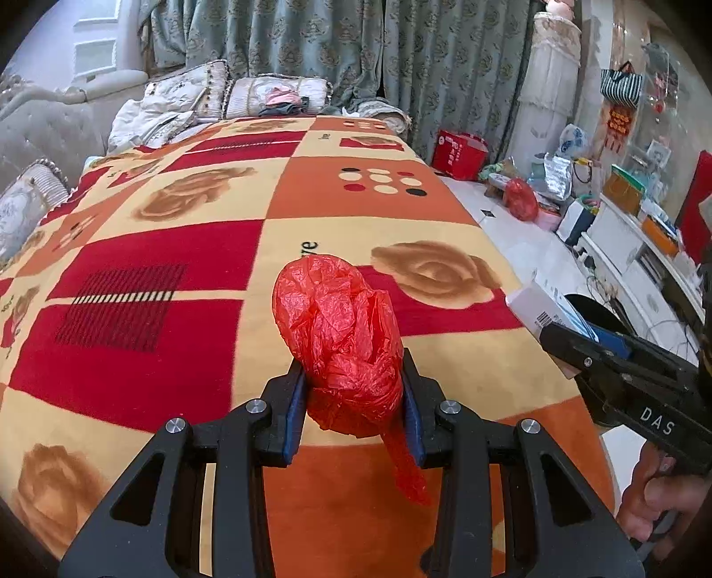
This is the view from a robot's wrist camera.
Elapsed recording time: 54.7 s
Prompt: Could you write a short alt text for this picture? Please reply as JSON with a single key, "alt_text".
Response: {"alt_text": "A black gripper holding something in front of a large bed in a cluttered bedroom"}

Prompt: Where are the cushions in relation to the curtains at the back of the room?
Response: The cushions are at the far end of the bed, in front of the curtains.

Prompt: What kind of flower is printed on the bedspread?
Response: Large brownish roses are printed on the bedspread.

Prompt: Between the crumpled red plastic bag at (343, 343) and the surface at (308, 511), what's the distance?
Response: 11.3 centimeters

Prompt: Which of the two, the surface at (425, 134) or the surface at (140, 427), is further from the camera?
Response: the surface at (425, 134)

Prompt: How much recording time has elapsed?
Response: The elapsed recording time is 54.7 s.

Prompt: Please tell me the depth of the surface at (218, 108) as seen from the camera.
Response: 129.4 centimeters

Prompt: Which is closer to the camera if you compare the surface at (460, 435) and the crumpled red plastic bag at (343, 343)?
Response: the surface at (460, 435)

